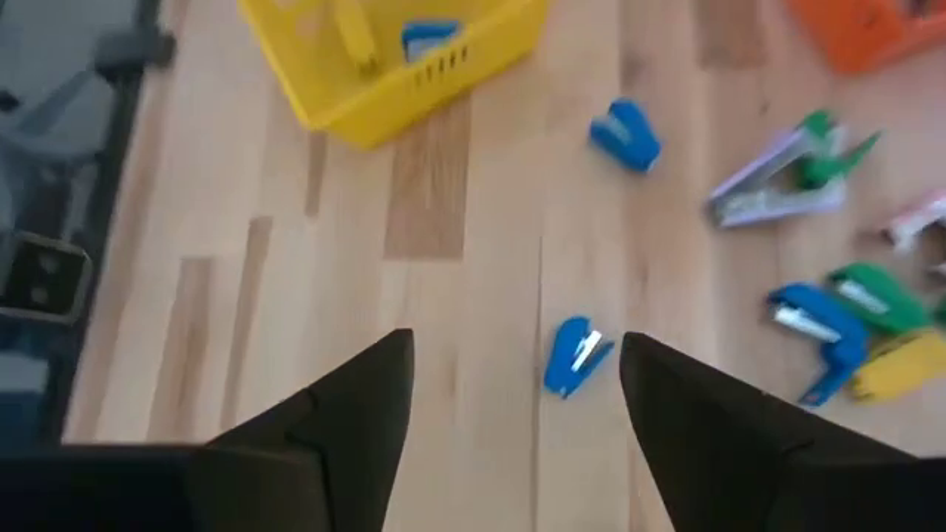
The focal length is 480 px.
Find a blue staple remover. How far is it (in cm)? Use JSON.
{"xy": [809, 312], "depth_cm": 22.2}
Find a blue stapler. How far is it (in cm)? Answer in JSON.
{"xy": [580, 349], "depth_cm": 23.4}
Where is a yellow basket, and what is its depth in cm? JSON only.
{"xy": [349, 102], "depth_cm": 23.8}
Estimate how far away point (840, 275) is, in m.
0.228
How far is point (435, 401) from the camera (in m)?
0.252
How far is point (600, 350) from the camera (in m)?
0.239
